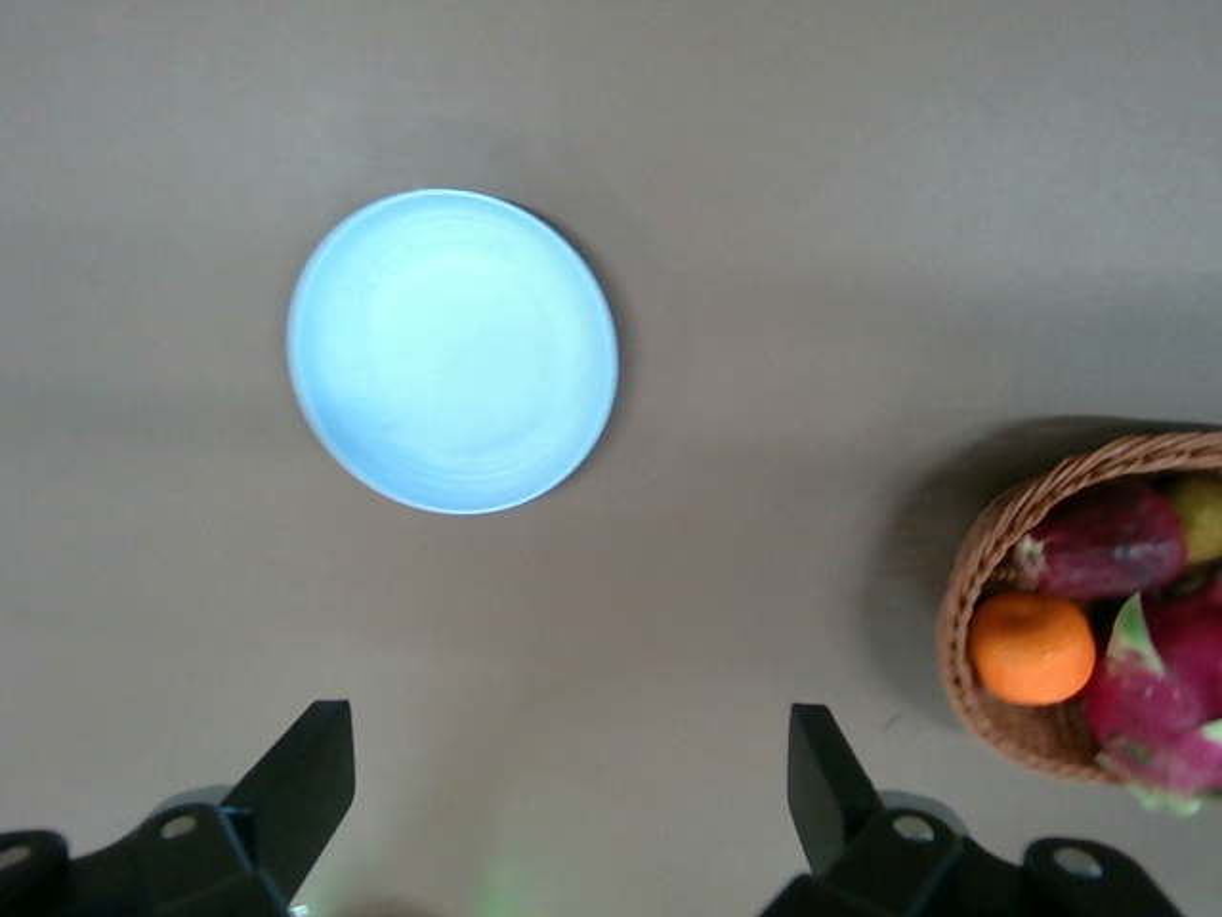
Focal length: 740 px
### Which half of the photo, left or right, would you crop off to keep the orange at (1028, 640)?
left

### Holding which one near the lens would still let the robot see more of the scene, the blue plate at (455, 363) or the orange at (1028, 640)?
the orange

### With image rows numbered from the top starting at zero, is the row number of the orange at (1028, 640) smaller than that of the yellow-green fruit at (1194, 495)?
no

